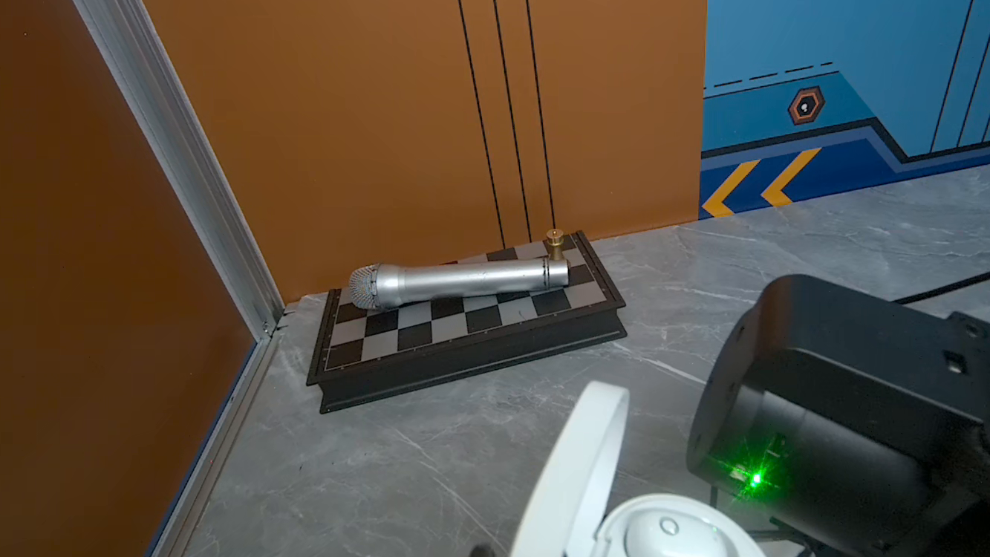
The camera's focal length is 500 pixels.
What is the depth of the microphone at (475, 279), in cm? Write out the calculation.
Physical span ≈ 23.1 cm
Edge pixels: (348, 290), (569, 272)
Span in the image = √((569 - 348)² + (290 - 272)²) = 222 px
Depth = focal length × physical span / span in the image = 500 × 23.1 / 222 = 52.0 cm
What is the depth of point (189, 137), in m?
0.571
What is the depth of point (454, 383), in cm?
49.6
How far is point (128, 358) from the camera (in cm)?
46.6
